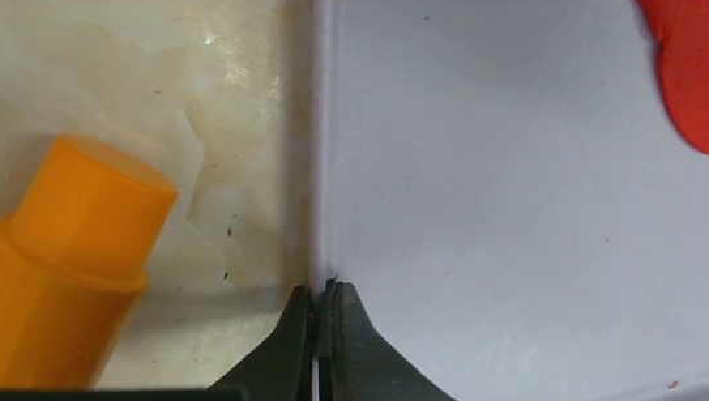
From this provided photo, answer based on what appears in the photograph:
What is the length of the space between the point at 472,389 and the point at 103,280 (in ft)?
0.422

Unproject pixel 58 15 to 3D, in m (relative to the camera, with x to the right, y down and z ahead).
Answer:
(-0.058, -0.036, 0.108)

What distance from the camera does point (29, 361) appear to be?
10.1 cm

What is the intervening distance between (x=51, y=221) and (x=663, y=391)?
0.772 ft

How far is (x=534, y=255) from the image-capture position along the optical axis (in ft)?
0.575

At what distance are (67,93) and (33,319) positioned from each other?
0.046 m

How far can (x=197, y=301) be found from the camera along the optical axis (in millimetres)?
140

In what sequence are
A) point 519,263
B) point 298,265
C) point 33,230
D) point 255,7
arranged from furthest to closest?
point 519,263, point 298,265, point 255,7, point 33,230

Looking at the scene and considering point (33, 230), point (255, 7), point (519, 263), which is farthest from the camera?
point (519, 263)

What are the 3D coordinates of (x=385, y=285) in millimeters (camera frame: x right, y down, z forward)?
(9, 24, 158)

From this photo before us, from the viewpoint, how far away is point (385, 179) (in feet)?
0.479

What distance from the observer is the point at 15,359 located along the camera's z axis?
0.328 feet

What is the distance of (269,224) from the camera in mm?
140

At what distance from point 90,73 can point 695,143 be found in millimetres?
174

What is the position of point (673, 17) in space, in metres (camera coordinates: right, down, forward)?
(0.085, -0.049, 0.157)

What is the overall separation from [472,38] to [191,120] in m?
0.070

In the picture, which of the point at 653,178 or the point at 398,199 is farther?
the point at 653,178

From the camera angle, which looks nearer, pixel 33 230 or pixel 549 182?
pixel 33 230

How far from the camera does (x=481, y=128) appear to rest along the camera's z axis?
0.496 feet

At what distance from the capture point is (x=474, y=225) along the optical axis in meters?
0.162

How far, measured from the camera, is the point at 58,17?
0.356 ft
